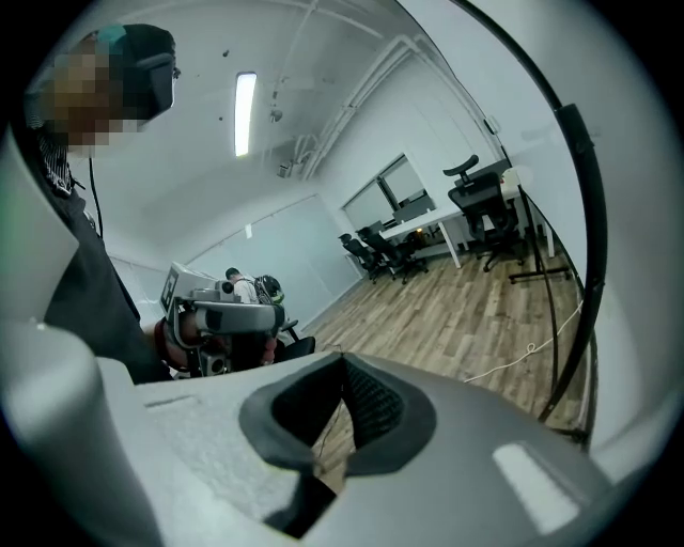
measured distance the surface at (432, 192) to the surface at (343, 161): 2.01 metres
depth reading for the surface at (460, 193): 1.37 metres
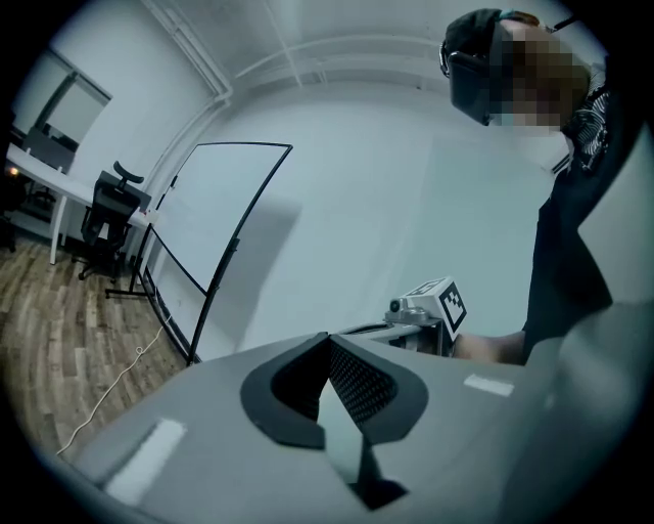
measured distance the surface at (279, 244) to the surface at (406, 200): 0.76 metres
depth reading for the surface at (310, 176): 0.93 metres
